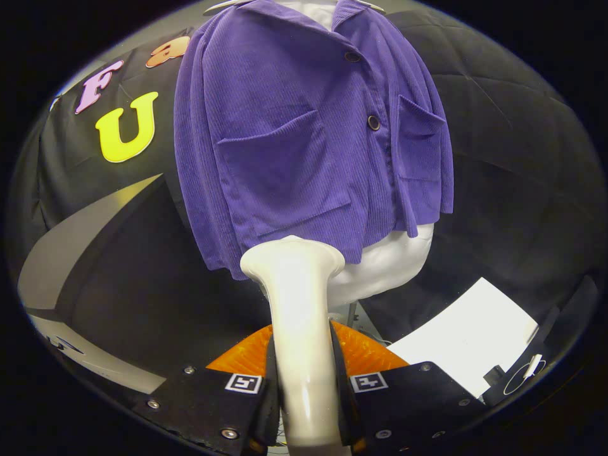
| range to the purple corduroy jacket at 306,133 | 22.9 cm |
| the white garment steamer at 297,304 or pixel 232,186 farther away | pixel 232,186 |
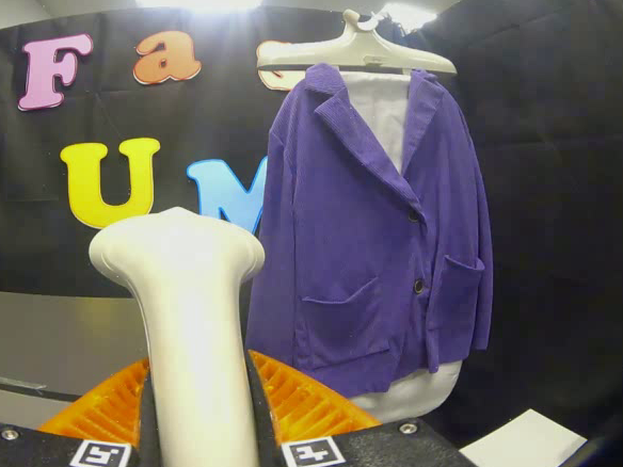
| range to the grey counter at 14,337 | 32.9 cm |
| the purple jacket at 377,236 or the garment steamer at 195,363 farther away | the purple jacket |
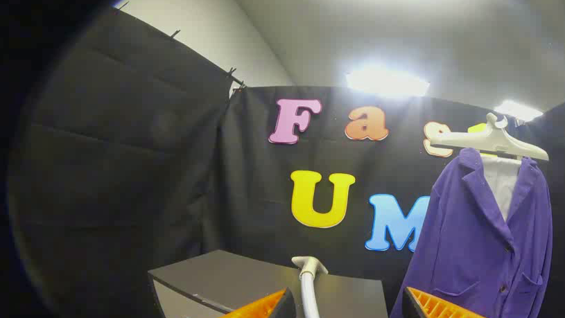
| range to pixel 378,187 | 101.4 cm |
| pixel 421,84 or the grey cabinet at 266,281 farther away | pixel 421,84 |
